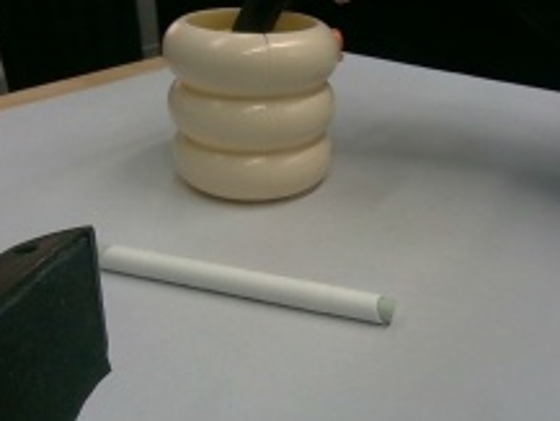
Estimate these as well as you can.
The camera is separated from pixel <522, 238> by 0.316 metres.
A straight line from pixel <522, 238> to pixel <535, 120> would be 0.226 metres long.
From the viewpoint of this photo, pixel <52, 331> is 0.083 metres away.
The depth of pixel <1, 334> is 0.072 metres.
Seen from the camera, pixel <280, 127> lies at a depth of 0.324 metres.
